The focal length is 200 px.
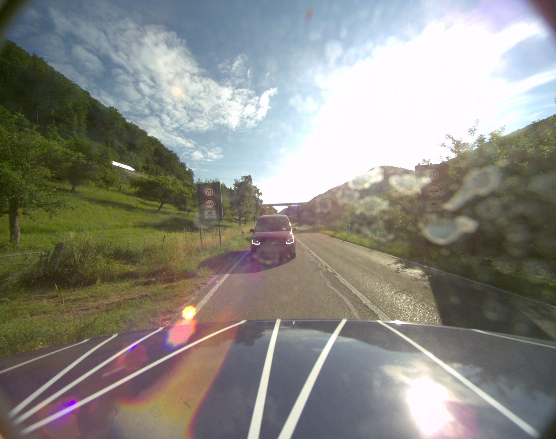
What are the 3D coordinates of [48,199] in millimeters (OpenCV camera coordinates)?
(-11447, -1115, 9692)

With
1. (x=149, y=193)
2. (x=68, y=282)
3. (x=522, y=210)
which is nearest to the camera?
(x=522, y=210)

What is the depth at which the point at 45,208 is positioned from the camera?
28.6 ft

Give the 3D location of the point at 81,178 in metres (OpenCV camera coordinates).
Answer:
(-26.42, -5.77, 26.14)

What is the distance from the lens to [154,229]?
799 inches

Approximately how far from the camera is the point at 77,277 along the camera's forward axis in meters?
5.48

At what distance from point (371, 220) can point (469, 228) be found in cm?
1104

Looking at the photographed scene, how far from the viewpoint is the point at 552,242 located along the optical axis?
5.14m

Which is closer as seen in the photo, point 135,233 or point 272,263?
point 272,263

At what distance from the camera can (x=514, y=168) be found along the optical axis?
15.3ft

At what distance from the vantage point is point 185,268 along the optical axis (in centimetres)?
639

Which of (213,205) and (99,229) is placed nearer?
(213,205)

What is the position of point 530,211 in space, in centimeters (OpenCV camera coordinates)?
(585, -25, 455)

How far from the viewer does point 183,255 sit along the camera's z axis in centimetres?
815

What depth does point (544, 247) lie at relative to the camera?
529cm

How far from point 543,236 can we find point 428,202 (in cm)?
280

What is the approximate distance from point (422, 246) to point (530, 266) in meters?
3.00

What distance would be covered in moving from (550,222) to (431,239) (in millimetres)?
3897

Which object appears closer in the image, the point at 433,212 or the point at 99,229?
the point at 433,212

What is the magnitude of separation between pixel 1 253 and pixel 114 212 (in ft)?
54.3

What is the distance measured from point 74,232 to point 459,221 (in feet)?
76.2

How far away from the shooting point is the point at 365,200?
42.0 m

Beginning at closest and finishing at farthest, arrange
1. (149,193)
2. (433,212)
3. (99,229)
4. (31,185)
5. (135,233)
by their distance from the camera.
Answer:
(433,212)
(31,185)
(99,229)
(135,233)
(149,193)
